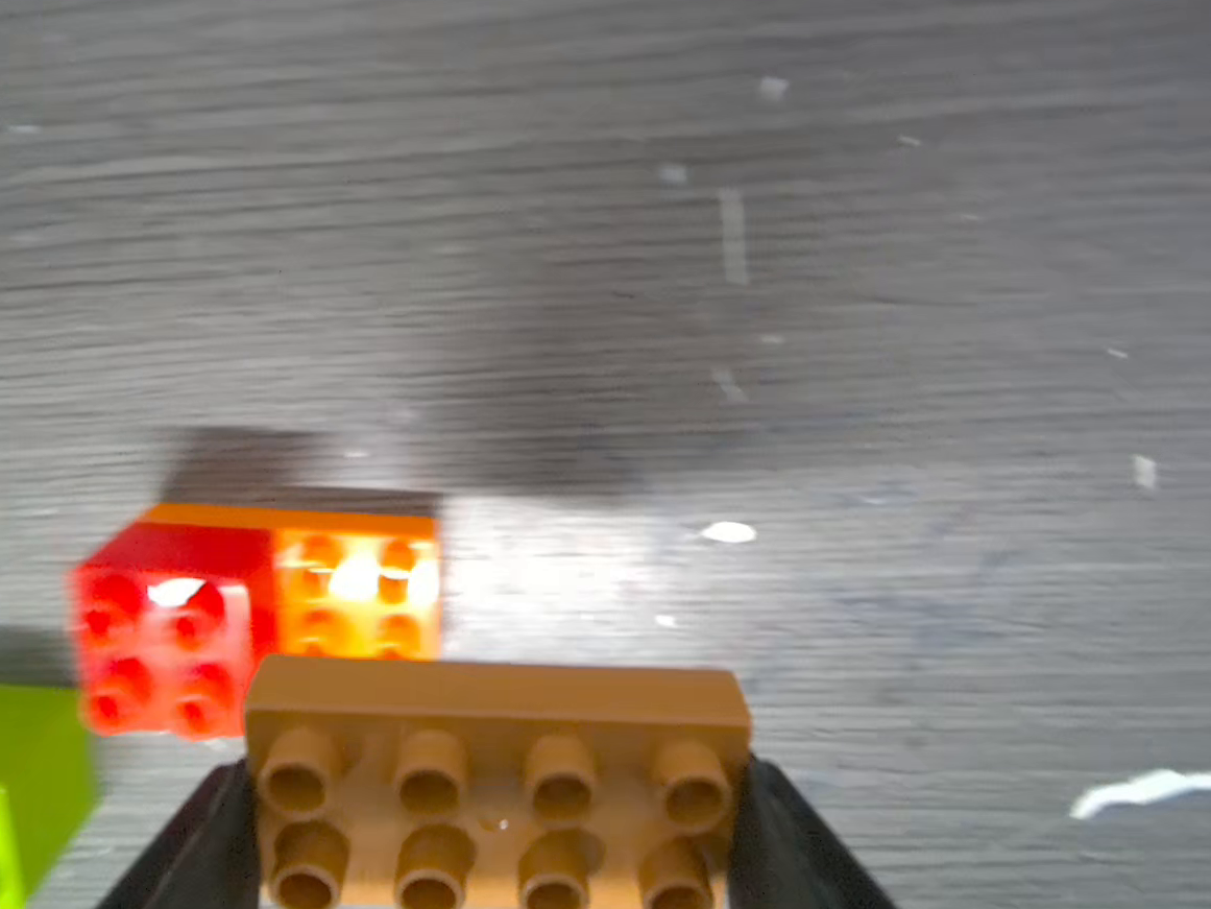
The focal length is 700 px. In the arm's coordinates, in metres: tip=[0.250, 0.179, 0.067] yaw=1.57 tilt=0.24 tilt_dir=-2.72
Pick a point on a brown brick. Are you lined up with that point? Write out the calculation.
Brown brick: at (498, 712)
Where the gripper would land: (519, 797)
Offset right in the image ≈ -0.002 m
Offset up in the image ≈ 0.017 m
Image right, in the arm's axes = (cos(yaw), sin(yaw)) = (cos(1.57), sin(1.57)) = (0.001, 1.000)
Image up, in the arm's axes = (-sin(yaw), cos(yaw)) = (-1.000, 0.001)
Move = offset right × image right + offset up × image up = -0.002 × (0.001, 1.000) + 0.017 × (-1.000, 0.001) = (-0.017, -0.002) m
Target = tip + move = (0.250, 0.179) + (-0.017, -0.002) = (0.233, 0.177) m
Length of the move = √((-0.017)² + (-0.002)²) = 0.017 m
Lined up (within 0.02 m)? 0.017 < 0.02, so yes
